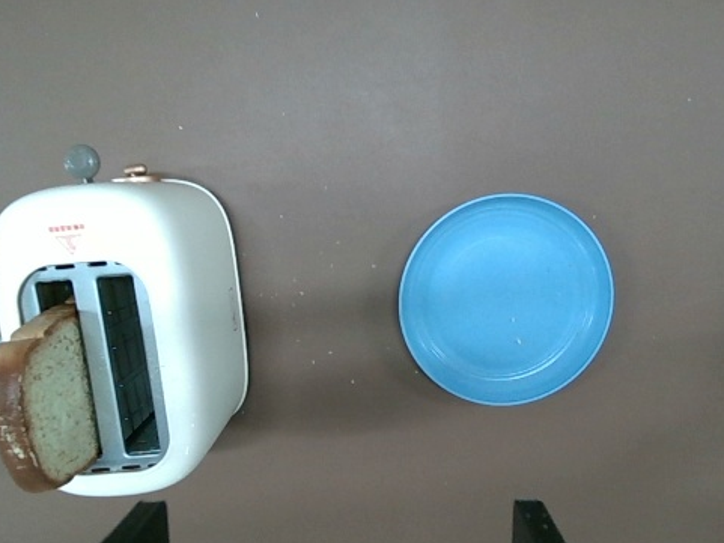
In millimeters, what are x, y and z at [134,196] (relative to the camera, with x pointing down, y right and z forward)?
(-51, -153, 399)

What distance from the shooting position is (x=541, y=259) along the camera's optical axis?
1.774 ft

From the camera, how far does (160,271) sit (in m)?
0.396

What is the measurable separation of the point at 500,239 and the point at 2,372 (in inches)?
15.78

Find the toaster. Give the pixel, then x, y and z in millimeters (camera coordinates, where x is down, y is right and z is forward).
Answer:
[181,319], at (33, -125, 406)

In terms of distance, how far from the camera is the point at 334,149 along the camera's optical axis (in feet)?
1.767

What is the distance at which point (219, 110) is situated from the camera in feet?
1.758

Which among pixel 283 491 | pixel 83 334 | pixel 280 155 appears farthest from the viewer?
pixel 283 491

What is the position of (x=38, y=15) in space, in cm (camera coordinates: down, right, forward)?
(-22.5, -28.5, 52.8)

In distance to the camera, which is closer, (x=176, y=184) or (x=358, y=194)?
(x=176, y=184)

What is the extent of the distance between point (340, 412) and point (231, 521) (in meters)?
0.164

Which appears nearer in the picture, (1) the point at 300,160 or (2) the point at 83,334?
(2) the point at 83,334

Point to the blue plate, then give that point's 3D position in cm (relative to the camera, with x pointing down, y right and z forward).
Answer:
(506, 300), at (2.7, 13.7, 54.8)

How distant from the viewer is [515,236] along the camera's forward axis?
53.8 cm

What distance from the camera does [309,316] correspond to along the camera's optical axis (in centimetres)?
56.0

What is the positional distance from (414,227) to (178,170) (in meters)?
0.224

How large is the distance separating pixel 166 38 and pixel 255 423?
1.205 feet

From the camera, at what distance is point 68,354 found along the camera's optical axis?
0.387 meters

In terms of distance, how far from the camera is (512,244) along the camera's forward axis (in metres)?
0.540
